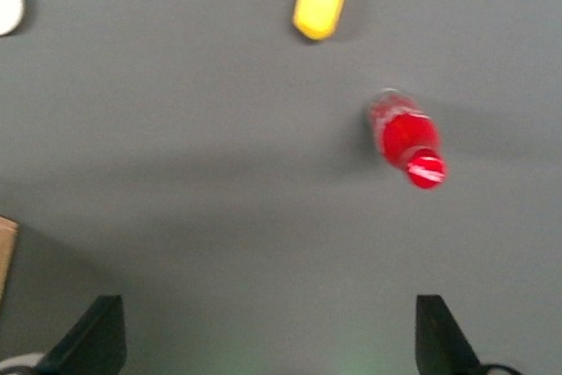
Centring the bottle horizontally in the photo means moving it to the left.
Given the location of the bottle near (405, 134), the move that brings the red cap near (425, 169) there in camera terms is 0 centimetres left, 3 centimetres up and 4 centimetres forward.
